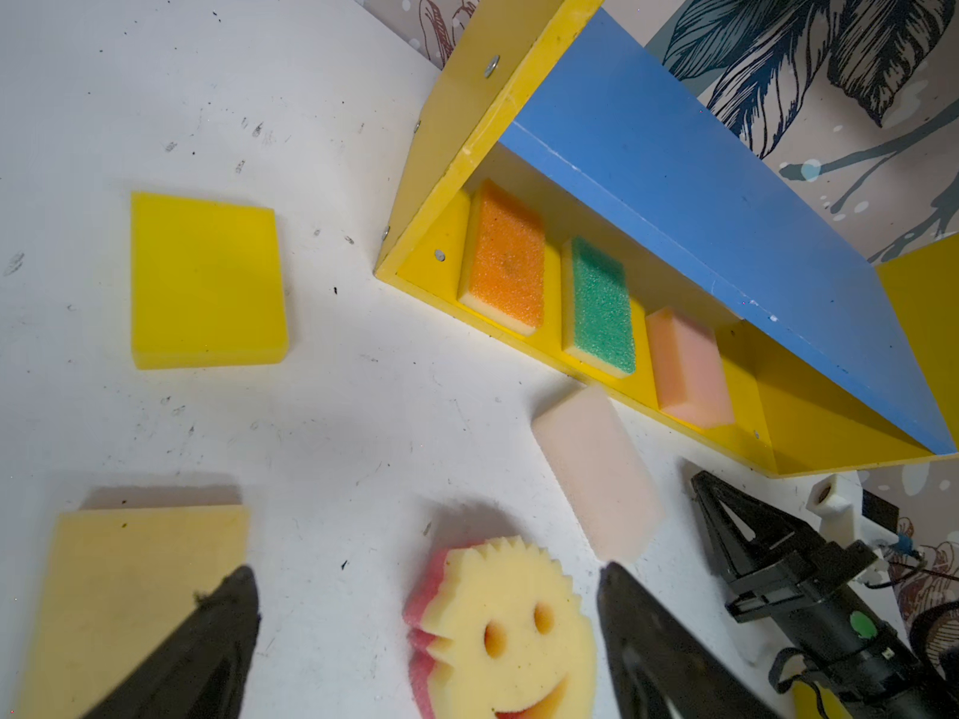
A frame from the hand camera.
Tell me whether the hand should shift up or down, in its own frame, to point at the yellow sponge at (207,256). Up
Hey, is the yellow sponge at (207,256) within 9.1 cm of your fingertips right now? No
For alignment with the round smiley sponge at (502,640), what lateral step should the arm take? Right 4.1 cm
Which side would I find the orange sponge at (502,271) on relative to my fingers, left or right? Right
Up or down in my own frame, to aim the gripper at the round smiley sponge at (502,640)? Down
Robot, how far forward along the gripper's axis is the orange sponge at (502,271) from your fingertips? About 24.6 cm
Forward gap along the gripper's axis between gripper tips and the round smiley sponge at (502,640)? About 6.3 cm
